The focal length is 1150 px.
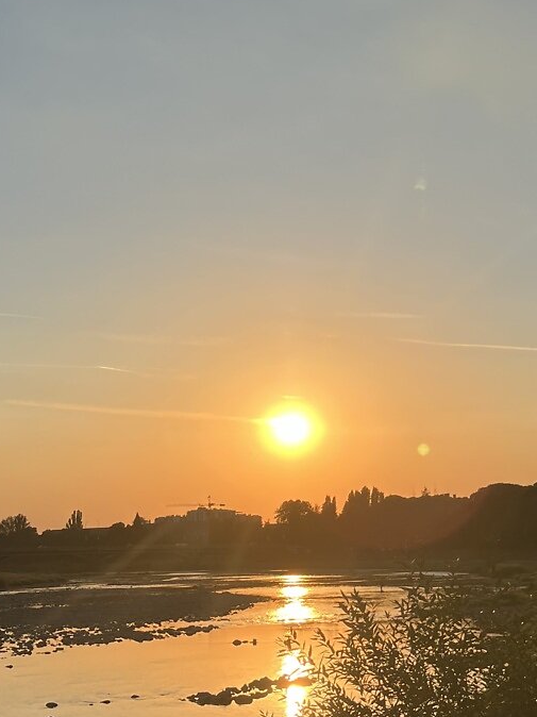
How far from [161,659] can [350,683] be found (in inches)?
1302

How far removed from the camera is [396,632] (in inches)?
647

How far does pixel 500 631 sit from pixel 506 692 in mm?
1964

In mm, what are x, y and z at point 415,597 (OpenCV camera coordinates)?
(2169, 3528, 16680)

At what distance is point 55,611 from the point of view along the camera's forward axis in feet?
261

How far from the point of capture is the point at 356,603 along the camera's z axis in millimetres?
15602

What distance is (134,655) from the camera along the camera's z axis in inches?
1935

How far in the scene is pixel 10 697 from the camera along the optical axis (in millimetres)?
36348

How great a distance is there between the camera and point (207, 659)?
156ft

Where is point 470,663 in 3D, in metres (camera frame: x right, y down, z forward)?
(2.81, 4.24, 15.60)

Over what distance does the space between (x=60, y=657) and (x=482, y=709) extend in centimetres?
3657

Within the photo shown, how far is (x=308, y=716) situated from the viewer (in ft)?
49.3

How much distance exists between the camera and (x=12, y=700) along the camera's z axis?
35520 mm

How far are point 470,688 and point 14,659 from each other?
37058mm

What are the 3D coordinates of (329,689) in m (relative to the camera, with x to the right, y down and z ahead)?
(0.82, 4.48, 15.29)

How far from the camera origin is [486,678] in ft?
50.6
